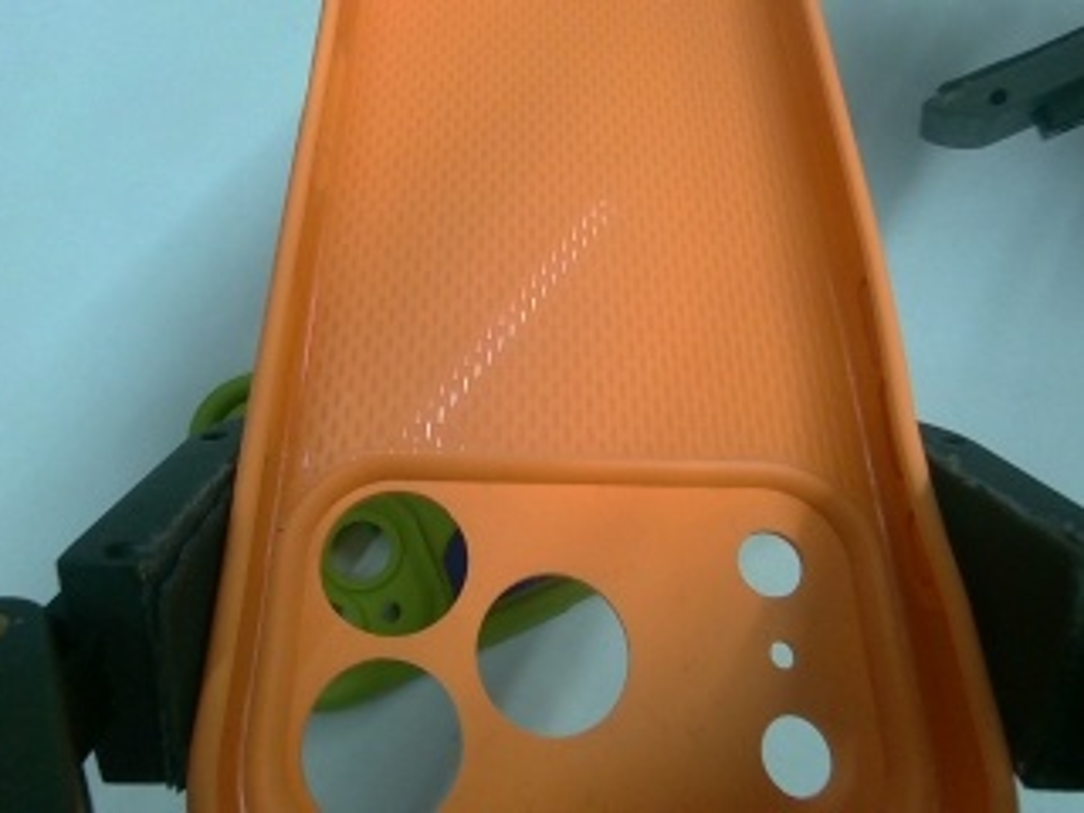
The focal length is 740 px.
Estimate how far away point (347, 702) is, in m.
0.151
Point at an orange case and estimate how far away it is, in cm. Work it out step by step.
Location: (580, 350)
Edge pixels: (252, 404), (909, 404)
Apparent size = 909 - 252 = 657 px
Actual size ≈ 6.9 cm
Distance from the camera = focal length × actual size / apparent size = 740 × 6.9 / 657 = 7.8 cm
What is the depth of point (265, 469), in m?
0.074
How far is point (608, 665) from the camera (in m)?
0.164
